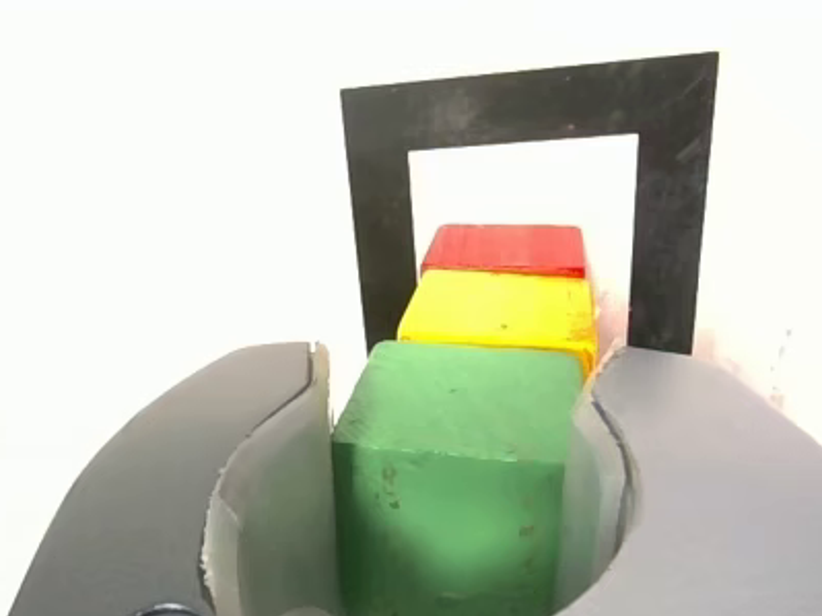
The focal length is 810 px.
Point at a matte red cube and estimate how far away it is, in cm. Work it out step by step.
Location: (522, 250)
Endpoints: (432, 245), (584, 252)
Apparent size = sqrt((584 - 432)^2 + (252 - 245)^2) = 152 px
True size ≈ 3.9 cm
Distance = focal length * true size / apparent size = 810 * 3.9 / 152 = 20.8 cm
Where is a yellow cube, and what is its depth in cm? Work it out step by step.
Location: (456, 308)
Endpoints: (415, 294), (593, 329)
Apparent size = sqrt((593 - 415)^2 + (329 - 294)^2) = 181 px
True size ≈ 4.0 cm
Distance = focal length * true size / apparent size = 810 * 4.0 / 181 = 17.9 cm
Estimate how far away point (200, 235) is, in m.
0.253
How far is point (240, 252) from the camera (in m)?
0.252
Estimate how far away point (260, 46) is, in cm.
22.2
